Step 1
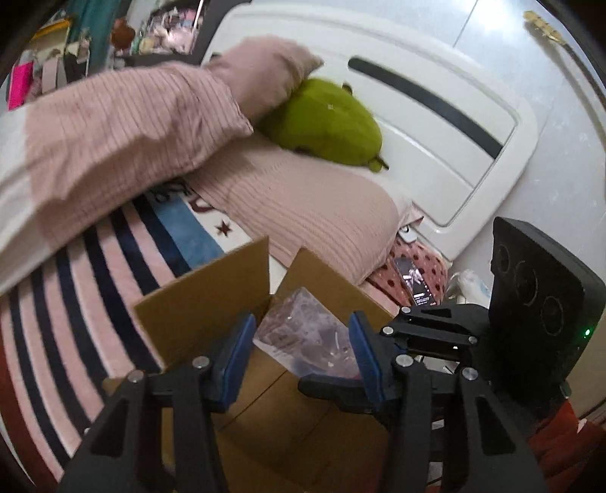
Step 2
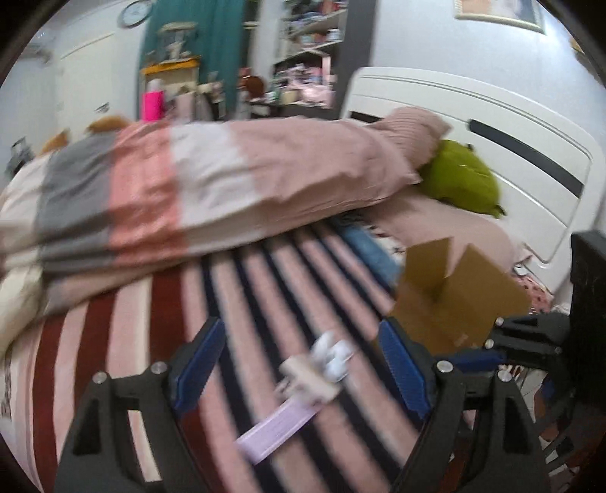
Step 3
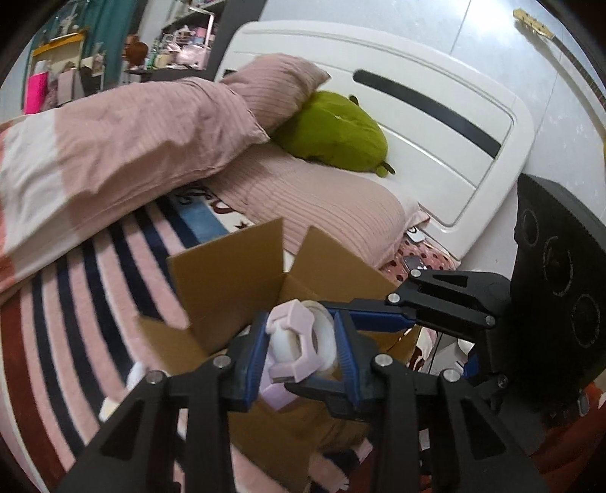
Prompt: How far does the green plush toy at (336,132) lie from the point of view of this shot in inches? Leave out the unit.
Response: 21.6

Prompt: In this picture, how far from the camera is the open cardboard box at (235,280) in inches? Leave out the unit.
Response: 8.8

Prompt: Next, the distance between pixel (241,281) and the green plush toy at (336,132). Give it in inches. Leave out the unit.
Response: 19.6

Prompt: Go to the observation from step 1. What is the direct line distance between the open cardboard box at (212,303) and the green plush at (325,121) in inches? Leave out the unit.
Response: 19.7

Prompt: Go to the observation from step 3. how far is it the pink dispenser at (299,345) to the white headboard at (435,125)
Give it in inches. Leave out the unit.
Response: 28.8

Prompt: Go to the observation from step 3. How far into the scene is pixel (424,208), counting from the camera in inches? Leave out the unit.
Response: 25.2

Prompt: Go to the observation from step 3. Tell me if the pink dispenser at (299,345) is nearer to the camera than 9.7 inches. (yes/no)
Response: yes

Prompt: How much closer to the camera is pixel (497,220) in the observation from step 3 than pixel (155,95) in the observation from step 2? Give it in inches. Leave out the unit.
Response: 38.8

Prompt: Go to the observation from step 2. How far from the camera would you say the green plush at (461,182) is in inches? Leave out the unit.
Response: 23.0

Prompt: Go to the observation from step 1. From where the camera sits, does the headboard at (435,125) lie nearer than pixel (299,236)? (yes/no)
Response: no

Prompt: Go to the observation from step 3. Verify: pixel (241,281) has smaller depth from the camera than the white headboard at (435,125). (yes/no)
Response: yes

